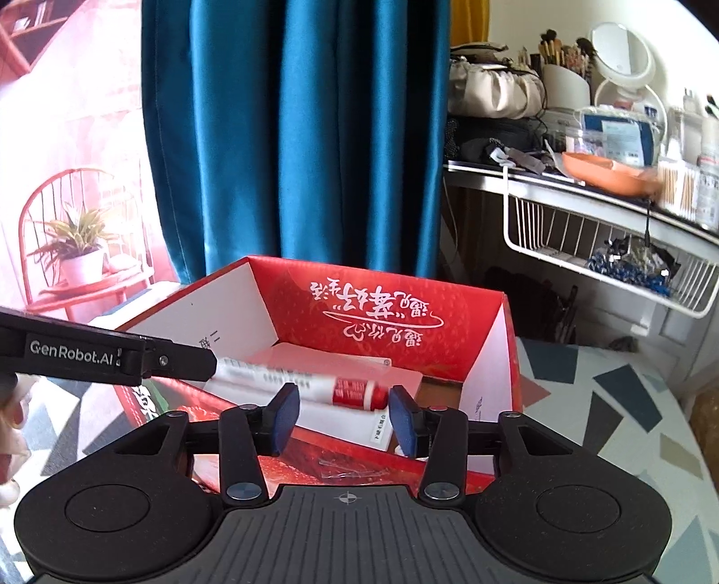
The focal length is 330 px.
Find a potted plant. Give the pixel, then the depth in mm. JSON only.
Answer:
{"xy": [80, 251], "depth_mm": 713}

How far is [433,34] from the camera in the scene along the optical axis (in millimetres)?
352

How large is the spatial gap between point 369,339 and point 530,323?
527 millimetres

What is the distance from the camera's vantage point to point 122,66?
0.576 metres

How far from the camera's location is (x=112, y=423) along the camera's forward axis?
29.9cm

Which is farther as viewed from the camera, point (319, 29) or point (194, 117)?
point (194, 117)

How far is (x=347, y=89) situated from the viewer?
16.00 inches

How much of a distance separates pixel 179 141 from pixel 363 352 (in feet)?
1.480

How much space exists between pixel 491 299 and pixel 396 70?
33.1 cm

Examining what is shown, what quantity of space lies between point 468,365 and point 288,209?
0.342 meters

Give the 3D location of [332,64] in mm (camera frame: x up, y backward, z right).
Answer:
(340, -366, -15)

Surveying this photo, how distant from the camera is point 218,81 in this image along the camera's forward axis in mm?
363

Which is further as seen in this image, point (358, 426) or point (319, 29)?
point (319, 29)

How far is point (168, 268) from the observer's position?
926 millimetres

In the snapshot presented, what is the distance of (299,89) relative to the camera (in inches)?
14.99

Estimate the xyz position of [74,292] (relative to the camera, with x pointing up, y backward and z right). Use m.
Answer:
(0.064, -0.733, -0.768)

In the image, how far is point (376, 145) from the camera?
433 mm
